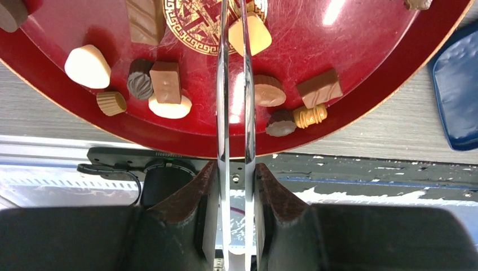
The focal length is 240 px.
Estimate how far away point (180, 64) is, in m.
0.200
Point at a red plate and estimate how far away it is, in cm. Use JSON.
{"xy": [371, 39], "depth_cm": 18.3}
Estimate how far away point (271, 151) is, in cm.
26.0
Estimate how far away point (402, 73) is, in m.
0.185
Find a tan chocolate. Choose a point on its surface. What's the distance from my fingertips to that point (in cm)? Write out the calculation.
Where the fingertips would meet: pixel (234, 166), depth ≈ 14.9 cm
Tan chocolate: pixel (164, 70), depth ≈ 18.7 cm
Ahead = object depth - fingertip depth = 18.7 - 14.9 = 3.8 cm
Right of the fingertips ≈ -5.4 cm
Down from the fingertips ≈ -6.9 cm
Total distance = √(ahead² + right² + down²) = √(3.8² + (-5.4)² + (-6.9)²) = 9.6 cm
